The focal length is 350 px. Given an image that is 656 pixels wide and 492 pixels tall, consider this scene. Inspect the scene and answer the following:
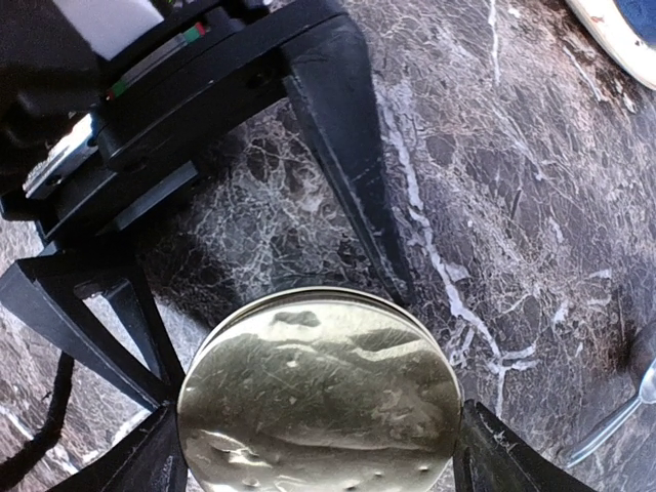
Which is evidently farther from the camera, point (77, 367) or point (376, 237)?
point (77, 367)

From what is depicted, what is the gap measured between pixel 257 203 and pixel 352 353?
88 mm

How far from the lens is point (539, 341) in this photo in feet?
0.531

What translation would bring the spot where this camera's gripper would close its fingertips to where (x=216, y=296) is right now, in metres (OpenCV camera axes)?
(-0.045, -0.030, 0.058)

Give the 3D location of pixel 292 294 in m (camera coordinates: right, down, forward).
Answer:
(-0.007, 0.013, 0.092)

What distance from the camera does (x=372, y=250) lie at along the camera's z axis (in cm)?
9.2

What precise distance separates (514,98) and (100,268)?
0.701ft

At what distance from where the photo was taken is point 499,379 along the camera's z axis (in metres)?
0.160

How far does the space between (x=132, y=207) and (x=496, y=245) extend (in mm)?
166

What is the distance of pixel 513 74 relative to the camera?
0.528ft

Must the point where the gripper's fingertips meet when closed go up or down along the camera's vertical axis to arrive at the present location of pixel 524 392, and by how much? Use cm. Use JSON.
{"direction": "down", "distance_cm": 2.9}

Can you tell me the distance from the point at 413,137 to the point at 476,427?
12.7cm

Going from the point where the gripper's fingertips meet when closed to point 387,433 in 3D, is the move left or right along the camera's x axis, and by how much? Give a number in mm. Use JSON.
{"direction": "right", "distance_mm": 19}

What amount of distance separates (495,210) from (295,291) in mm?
119

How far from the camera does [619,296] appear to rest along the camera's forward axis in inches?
6.54

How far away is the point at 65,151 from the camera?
0.263 feet

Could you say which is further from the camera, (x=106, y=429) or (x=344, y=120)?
(x=106, y=429)

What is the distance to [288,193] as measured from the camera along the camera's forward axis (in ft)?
0.503

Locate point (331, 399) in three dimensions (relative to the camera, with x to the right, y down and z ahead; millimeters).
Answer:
(4, 40, 86)

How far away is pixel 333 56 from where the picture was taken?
0.072 meters

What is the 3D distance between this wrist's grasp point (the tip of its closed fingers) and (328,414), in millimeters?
11

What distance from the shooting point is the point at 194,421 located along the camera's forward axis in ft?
0.278

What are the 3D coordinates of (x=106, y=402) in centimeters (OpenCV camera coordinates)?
(-11.0, 8.0, 14.7)

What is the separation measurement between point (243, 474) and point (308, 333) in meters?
0.048

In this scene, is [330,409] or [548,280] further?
[548,280]
